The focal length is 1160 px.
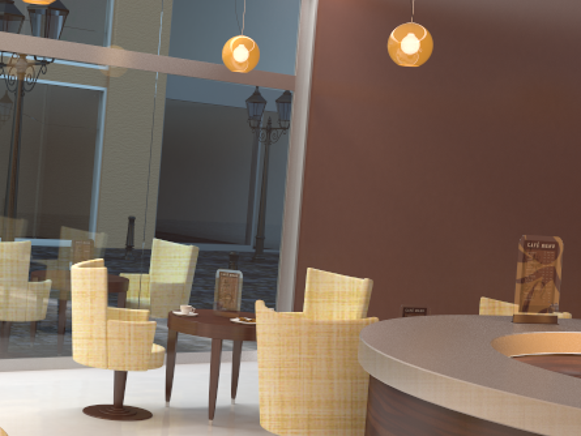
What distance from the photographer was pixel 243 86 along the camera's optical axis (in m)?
10.3

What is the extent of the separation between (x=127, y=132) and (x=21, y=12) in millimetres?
1364

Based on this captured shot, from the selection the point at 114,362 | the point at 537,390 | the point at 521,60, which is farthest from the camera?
the point at 521,60

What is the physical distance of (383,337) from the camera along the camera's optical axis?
4.59m

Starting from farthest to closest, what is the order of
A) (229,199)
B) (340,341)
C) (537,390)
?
(229,199)
(340,341)
(537,390)

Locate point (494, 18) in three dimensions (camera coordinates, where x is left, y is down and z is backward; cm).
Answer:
(-158, -155, -912)

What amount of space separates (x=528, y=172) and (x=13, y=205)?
3929 mm

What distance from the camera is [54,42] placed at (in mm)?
9023

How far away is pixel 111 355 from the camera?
24.7ft

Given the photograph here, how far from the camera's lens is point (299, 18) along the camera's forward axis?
35.1 ft

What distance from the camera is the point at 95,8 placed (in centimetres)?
926

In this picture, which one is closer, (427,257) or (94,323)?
(94,323)

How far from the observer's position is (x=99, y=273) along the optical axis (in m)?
7.48

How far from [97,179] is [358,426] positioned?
410cm

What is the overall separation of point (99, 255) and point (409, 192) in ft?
8.61

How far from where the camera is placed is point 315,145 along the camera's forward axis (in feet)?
35.0

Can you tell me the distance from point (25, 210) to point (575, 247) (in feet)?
13.6

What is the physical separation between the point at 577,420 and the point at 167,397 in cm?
516

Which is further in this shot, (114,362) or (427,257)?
(427,257)

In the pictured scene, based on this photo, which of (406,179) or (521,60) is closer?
(521,60)

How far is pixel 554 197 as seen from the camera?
8.56 meters

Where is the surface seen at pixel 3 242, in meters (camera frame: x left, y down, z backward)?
(2.24, 0.19, -8.88)

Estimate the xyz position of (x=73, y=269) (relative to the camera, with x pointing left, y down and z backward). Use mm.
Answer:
(1448, 346, -7669)
